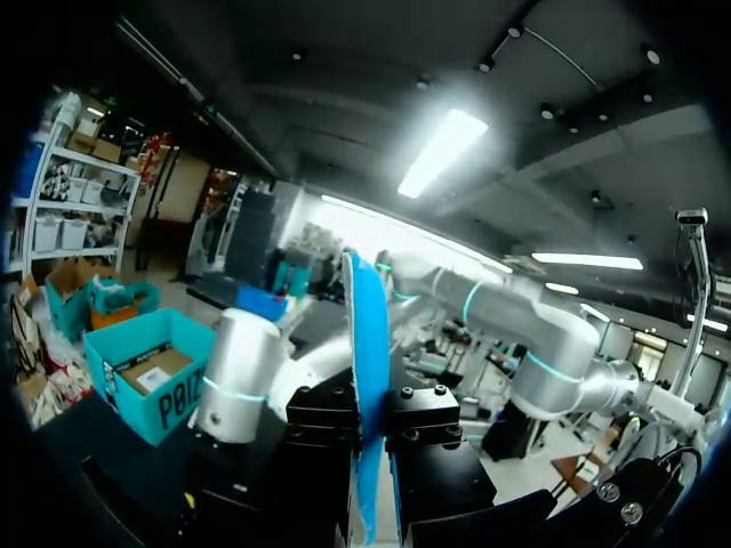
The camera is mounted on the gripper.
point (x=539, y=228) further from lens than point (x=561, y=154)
yes

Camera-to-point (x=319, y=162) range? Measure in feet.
14.5 ft

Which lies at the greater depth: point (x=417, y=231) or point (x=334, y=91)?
point (x=417, y=231)

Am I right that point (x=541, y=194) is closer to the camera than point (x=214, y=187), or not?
yes

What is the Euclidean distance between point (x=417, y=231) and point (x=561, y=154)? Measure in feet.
11.8 ft

